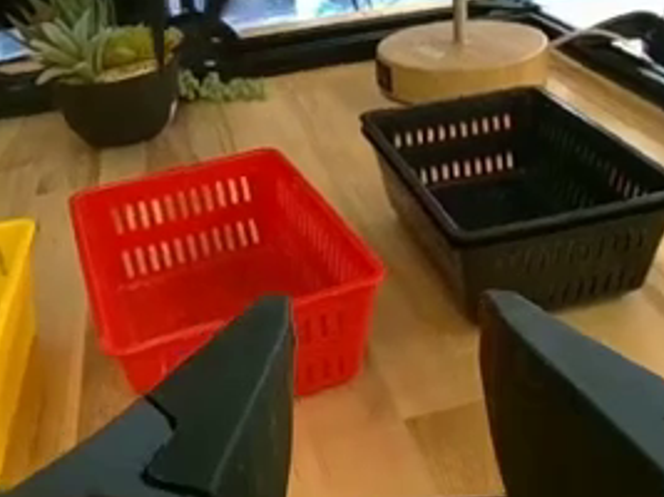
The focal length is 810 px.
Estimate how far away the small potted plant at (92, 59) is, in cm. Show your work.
Real size ≈ 14.0 cm
Opposite edges: (24, 11), (172, 115)
Size in the image = √((172 - 24)² + (115 - 11)²) = 181 px
Distance from the camera = focal length · real size / size in the image = 810 · 14.0 / 181 = 62.7 cm
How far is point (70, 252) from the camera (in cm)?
47.9
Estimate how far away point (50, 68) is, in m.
0.600
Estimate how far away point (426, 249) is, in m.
0.432
